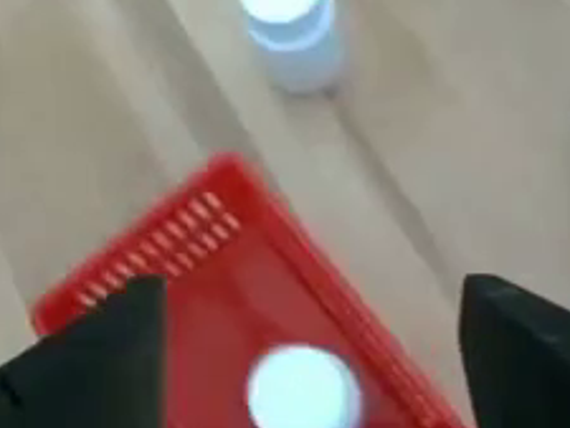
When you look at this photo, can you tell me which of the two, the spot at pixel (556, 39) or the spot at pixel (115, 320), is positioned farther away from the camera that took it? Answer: The spot at pixel (556, 39)
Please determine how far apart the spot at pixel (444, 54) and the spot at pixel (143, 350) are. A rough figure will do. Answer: About 13 inches
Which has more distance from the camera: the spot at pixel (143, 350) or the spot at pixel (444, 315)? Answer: The spot at pixel (444, 315)
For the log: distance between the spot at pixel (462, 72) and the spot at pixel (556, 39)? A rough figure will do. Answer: About 2 inches
